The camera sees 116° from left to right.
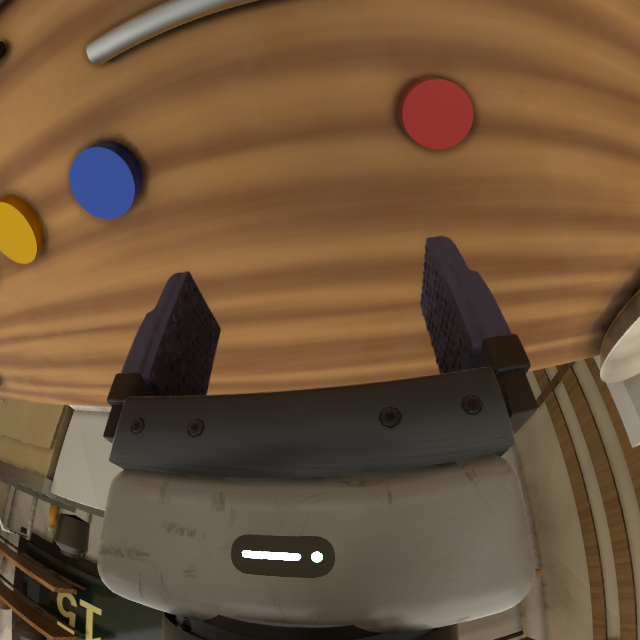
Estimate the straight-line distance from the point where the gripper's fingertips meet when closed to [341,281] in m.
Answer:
0.108

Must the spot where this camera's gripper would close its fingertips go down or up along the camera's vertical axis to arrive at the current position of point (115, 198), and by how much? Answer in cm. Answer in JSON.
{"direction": "up", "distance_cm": 6.3}

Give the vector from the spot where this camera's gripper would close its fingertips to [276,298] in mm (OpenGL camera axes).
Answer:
(-30, 3, -117)

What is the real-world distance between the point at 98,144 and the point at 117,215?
5.0 centimetres

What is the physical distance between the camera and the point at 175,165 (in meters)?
0.162

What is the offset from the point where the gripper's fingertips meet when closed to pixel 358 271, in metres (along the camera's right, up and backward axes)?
(0.032, 0.022, -0.098)

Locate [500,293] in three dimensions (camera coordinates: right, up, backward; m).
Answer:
(0.157, 0.023, -0.245)

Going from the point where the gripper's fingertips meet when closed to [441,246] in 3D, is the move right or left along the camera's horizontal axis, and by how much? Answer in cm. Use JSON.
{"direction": "right", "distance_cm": 4.8}

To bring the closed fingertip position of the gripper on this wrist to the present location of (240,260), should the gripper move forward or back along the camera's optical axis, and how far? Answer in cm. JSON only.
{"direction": "forward", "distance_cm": 8.8}

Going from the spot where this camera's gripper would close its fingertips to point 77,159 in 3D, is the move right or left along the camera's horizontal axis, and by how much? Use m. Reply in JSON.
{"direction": "left", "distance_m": 0.145}

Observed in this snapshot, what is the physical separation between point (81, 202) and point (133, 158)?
0.050m

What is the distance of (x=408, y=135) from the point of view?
0.501 ft

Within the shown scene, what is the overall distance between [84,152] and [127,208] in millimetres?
48

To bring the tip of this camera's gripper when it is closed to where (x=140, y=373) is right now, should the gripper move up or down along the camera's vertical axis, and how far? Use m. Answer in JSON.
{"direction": "down", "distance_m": 0.030}

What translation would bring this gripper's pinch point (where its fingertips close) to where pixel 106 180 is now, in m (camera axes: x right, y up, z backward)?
(-0.128, 0.072, -0.020)

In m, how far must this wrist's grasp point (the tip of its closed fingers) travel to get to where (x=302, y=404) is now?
0.072

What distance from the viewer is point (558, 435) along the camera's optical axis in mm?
1103

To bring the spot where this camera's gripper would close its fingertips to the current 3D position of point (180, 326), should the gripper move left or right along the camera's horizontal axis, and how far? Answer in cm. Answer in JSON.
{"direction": "left", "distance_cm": 4.8}

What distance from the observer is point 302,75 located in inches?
5.04

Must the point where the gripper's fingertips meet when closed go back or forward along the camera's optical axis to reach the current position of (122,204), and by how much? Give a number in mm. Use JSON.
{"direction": "forward", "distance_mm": 34}
